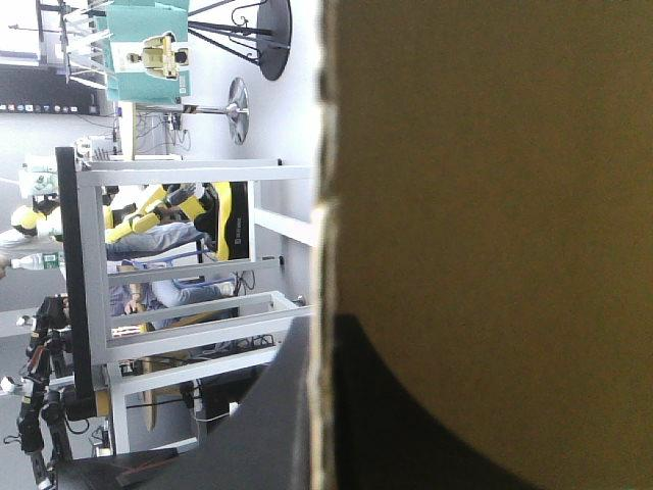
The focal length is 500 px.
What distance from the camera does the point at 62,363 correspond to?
5.659ft

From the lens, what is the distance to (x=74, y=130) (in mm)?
4472

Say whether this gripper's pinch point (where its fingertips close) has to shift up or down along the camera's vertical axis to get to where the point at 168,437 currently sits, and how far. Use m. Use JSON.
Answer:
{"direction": "down", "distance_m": 0.898}

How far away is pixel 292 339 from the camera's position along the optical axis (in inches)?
4.00

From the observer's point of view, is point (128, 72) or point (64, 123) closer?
point (128, 72)

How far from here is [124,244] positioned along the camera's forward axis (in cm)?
328.7

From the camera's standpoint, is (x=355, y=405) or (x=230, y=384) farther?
(x=230, y=384)

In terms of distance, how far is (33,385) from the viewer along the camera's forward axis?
4.940 feet

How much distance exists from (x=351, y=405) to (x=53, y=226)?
9.456 feet

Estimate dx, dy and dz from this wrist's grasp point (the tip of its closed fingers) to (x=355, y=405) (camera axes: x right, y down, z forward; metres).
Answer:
(0.004, -0.002, -0.041)

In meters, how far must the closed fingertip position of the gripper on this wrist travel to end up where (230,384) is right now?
2.132

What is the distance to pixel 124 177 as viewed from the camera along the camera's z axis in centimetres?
152.6

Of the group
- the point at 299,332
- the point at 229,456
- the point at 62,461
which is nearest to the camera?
the point at 229,456

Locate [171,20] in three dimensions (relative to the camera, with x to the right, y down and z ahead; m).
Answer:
(-0.616, -0.815, 2.086)

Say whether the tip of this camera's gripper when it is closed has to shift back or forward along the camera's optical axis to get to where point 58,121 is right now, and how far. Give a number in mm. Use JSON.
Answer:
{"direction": "forward", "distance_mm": 4303}

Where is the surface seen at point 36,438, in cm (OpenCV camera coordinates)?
(-82.6, 63.4, 147.2)

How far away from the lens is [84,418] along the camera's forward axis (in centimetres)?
156.3

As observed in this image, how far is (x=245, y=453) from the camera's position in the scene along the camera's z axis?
6.6 cm

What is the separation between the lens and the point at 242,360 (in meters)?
2.033

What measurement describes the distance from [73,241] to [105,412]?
0.607 m

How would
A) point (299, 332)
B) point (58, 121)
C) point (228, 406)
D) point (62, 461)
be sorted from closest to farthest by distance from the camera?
point (299, 332) < point (62, 461) < point (228, 406) < point (58, 121)

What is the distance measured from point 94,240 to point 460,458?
64.78 inches

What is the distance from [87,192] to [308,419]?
161.1 cm

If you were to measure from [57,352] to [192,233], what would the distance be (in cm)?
171.3

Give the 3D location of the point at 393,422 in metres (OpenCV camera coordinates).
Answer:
(0.010, 0.030, 0.074)

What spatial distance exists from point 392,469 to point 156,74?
2330 millimetres
